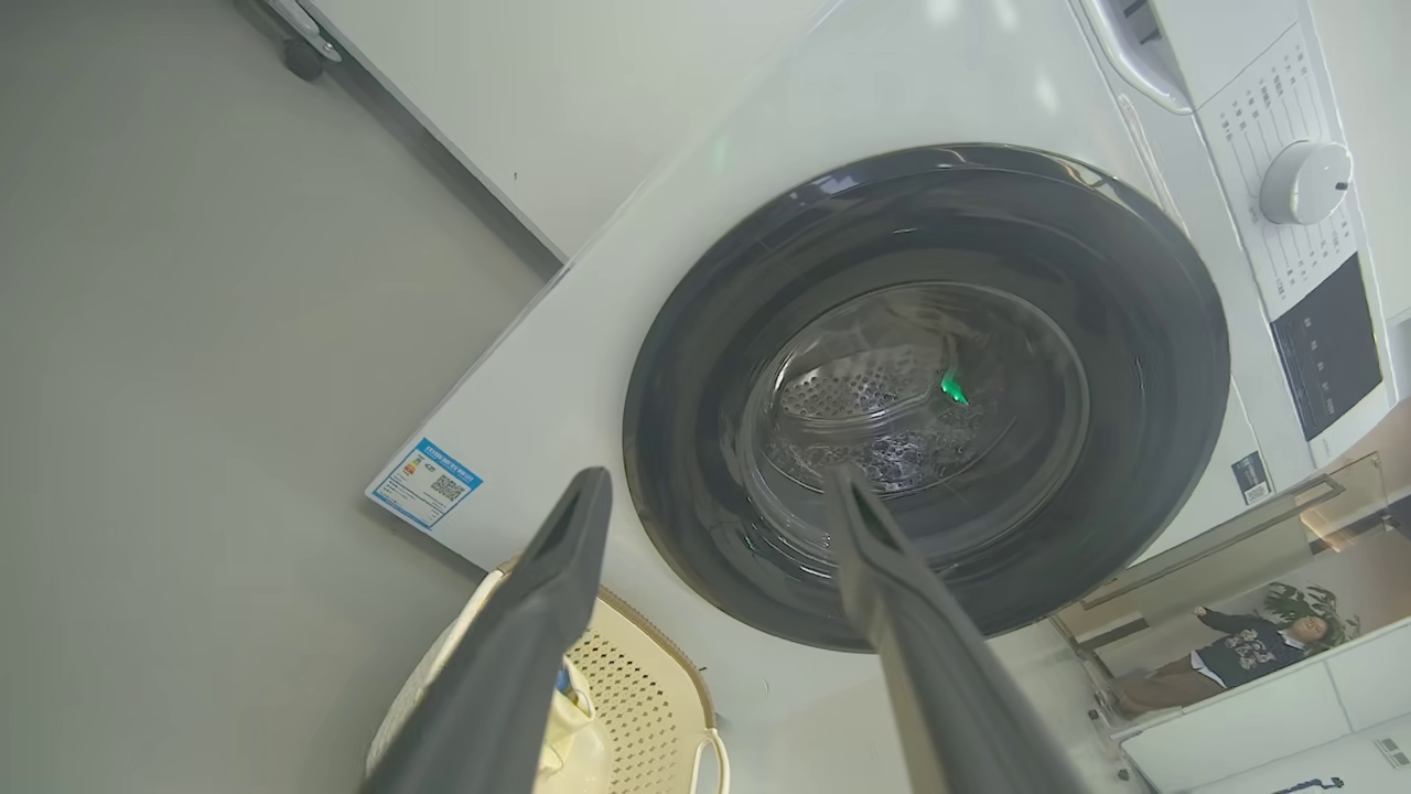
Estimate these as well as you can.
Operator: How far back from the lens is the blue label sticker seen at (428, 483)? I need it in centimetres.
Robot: Around 51.6 centimetres.
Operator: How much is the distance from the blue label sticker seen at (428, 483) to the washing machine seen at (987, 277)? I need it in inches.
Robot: approx 20.2 inches
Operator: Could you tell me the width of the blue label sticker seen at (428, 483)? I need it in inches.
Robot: Approximately 2.5 inches.
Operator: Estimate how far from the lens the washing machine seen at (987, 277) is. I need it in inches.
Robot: 15.1 inches, roughly.
